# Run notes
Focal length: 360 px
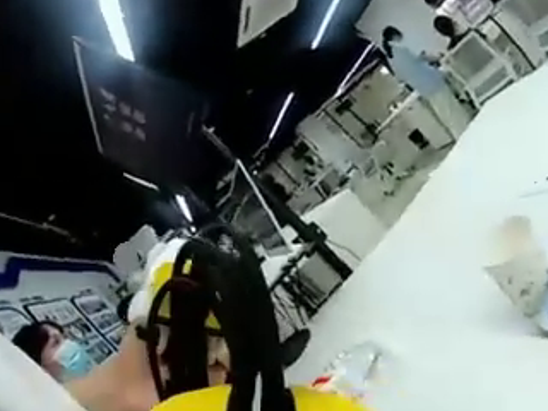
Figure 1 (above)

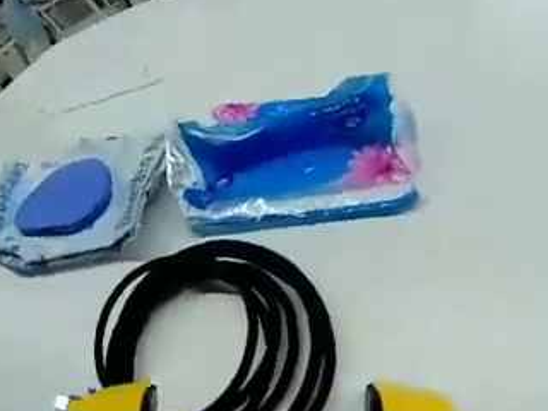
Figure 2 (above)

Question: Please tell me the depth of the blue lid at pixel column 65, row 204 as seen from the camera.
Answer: 0.24 metres.

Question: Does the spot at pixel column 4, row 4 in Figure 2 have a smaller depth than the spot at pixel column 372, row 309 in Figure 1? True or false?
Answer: False.

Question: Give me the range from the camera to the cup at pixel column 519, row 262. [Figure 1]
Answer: 0.26 metres.

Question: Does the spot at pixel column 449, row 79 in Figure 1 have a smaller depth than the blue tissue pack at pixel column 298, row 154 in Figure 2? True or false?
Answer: False.

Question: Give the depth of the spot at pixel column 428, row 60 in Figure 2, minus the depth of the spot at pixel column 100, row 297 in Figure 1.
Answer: -3.90 metres.

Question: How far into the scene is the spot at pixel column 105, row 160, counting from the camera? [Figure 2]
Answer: 0.26 metres.

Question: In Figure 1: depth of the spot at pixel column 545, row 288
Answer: 0.26 metres.

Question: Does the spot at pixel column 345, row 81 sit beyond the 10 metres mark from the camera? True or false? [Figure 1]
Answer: False.

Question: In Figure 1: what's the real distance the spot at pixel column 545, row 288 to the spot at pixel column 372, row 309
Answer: 0.38 metres.

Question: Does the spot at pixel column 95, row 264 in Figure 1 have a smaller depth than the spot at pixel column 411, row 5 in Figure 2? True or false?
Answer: False.

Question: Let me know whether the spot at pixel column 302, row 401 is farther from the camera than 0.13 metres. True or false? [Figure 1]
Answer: False.

